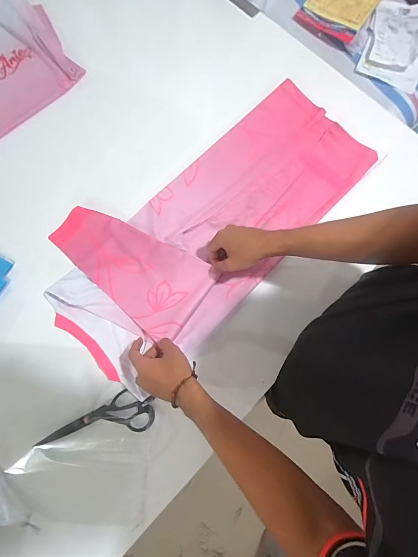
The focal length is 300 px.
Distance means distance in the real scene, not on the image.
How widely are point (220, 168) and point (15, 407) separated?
614mm

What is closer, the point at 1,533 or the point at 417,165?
the point at 1,533

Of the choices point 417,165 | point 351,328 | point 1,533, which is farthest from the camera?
point 417,165

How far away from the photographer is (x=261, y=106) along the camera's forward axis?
67.6 centimetres

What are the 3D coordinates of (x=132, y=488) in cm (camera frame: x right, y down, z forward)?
(-13.2, 36.4, 52.2)

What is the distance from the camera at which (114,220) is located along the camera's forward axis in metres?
0.611

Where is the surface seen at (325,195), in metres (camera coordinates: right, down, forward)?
(0.245, -0.175, 0.630)

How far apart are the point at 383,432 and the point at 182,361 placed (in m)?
0.318

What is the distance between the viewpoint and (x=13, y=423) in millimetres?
543

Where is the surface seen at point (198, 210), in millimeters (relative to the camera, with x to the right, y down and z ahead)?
(-23, -143, 629)

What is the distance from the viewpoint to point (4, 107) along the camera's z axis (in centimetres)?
68.1

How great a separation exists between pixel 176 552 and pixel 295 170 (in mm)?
1505

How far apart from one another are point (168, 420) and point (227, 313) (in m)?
0.226

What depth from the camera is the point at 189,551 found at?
1.229m

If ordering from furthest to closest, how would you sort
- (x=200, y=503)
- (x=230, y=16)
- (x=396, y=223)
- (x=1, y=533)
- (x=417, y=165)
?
(x=200, y=503)
(x=230, y=16)
(x=417, y=165)
(x=1, y=533)
(x=396, y=223)

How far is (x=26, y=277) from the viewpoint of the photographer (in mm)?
610

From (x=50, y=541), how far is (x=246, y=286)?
0.559 meters

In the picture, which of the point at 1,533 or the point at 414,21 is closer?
the point at 1,533

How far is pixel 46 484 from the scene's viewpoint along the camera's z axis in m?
0.514

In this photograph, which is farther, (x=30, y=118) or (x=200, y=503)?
(x=200, y=503)

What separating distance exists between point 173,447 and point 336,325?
372 mm

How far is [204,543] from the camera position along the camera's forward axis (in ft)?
4.046

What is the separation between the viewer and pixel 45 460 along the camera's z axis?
20.59 inches
